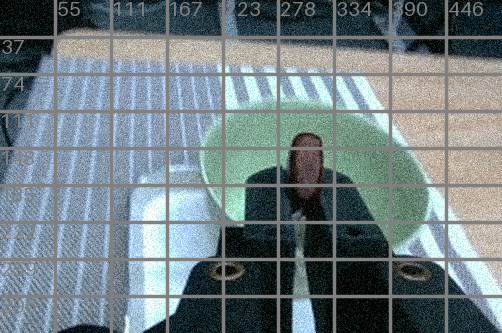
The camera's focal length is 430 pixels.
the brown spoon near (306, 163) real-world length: 15 mm
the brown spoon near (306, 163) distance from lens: 96 mm
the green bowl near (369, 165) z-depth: 260 mm
